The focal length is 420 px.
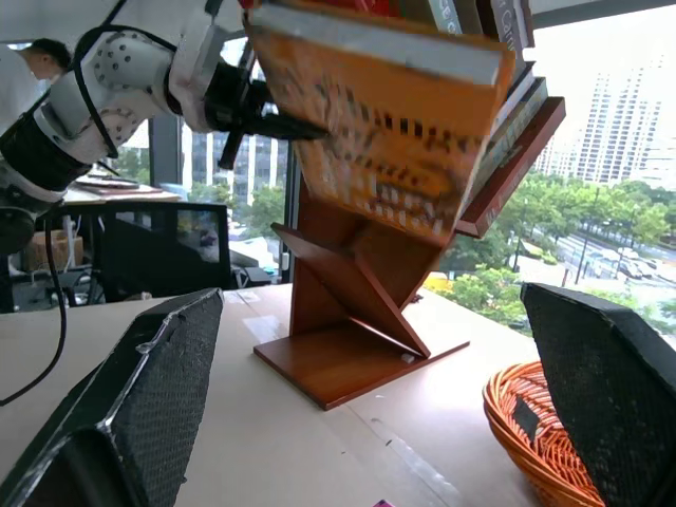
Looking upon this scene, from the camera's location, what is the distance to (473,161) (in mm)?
267

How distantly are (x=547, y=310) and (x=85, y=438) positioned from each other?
87 millimetres

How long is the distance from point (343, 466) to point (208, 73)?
1.166ft

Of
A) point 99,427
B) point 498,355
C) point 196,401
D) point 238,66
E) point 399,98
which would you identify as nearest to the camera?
point 99,427

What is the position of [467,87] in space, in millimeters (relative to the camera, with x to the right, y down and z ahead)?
(72, -88, 221)

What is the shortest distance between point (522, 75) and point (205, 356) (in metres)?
0.464

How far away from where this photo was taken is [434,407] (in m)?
0.482

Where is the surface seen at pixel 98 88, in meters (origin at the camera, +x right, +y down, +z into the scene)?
(-0.194, -0.137, 0.347)

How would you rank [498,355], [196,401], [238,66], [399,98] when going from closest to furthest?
[196,401] → [399,98] → [238,66] → [498,355]

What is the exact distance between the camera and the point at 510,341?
2.207 ft

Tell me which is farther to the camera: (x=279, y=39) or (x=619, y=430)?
(x=279, y=39)

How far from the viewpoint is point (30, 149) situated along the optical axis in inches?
14.39

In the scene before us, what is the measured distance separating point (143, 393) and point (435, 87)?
0.221 m

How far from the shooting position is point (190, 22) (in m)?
0.312

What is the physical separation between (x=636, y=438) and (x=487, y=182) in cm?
43.0

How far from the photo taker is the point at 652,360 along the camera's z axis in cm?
6.3

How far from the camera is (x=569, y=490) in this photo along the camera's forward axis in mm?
284

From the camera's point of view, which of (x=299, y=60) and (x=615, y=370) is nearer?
(x=615, y=370)

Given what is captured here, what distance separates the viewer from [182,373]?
77mm

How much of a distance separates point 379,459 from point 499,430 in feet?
0.384

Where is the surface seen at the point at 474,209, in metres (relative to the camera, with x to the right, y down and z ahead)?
(0.157, -0.046, 0.458)

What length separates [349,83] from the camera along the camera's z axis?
0.267 meters

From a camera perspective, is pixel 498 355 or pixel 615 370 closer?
pixel 615 370
